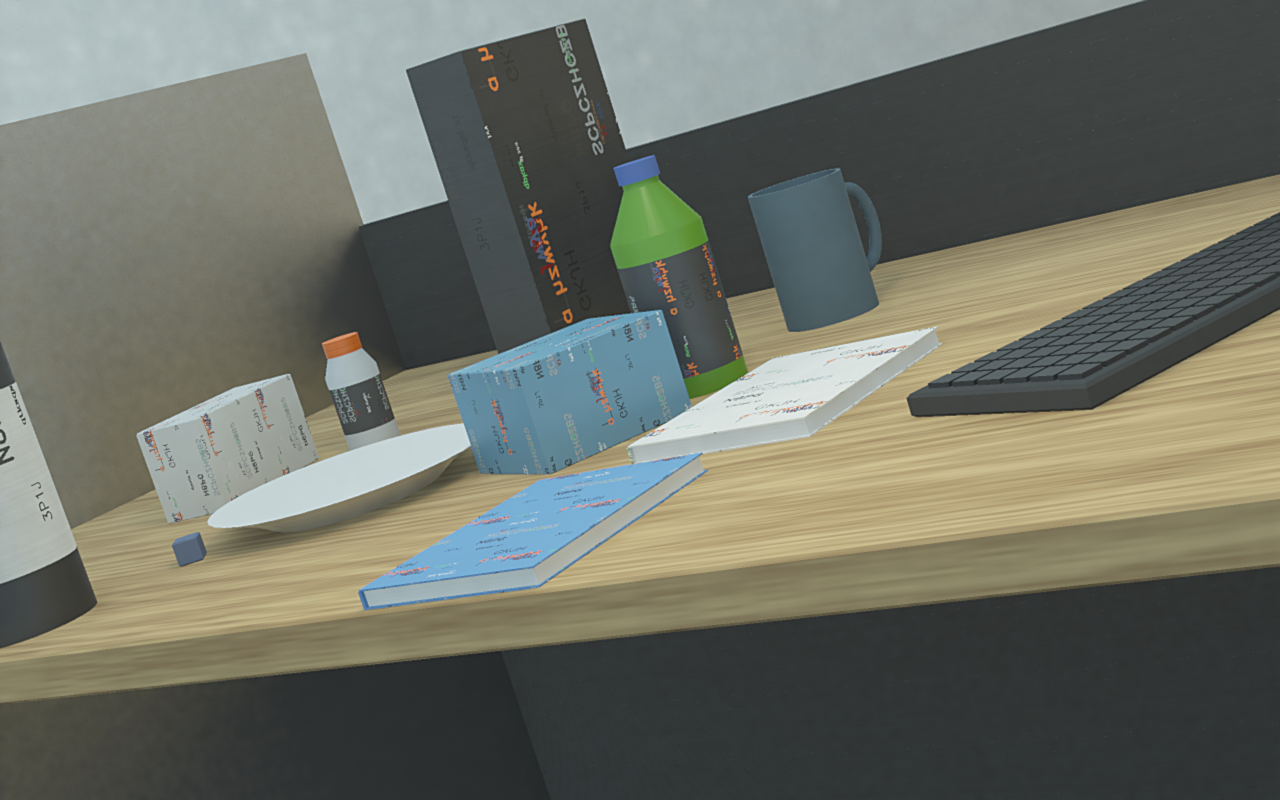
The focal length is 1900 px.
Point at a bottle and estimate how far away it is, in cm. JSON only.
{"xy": [358, 393], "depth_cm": 154.2}
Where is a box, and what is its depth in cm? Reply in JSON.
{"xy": [529, 176], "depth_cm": 149.4}
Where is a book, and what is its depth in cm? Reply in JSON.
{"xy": [786, 397], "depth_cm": 115.4}
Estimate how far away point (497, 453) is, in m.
1.256
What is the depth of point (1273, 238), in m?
1.145
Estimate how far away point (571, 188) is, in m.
1.538
